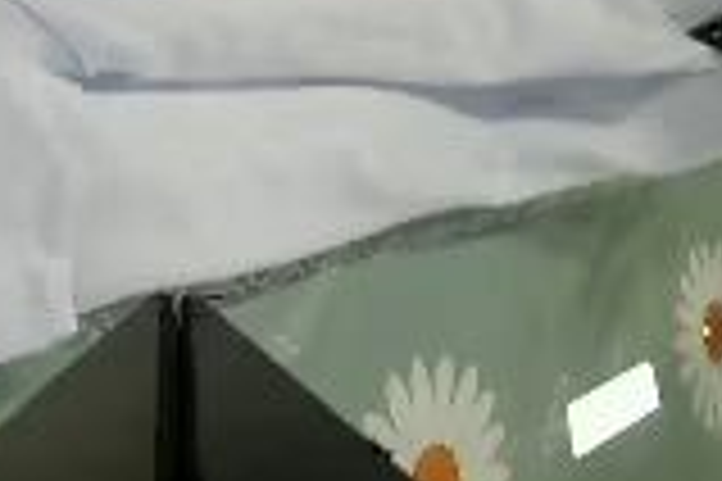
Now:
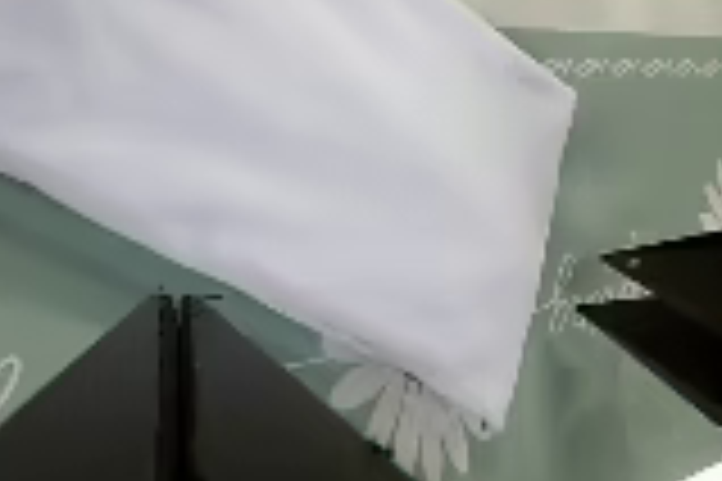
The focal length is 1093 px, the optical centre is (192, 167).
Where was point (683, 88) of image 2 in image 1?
[664, 186]
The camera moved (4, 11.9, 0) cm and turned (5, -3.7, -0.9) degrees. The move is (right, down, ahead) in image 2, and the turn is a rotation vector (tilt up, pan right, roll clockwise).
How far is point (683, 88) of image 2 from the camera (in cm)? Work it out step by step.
Match in image 1: (664, 186)
Lens distortion: small
Corrected for the turn = (664, 186) rotated by (-5, 3.7, 0.9) degrees = (752, 292)
Shift in y = 292 - 88 = 204 px
Pixels from centre = 292 - 167 = 125 px
Depth = (focal length · move down - pixels from centre · move ahead) / shift = (1093 · 11.9 - 125 · 0) / 204 = (13006.7 - 0) / 204 = 13006.7 / 204 = 63.8 cm
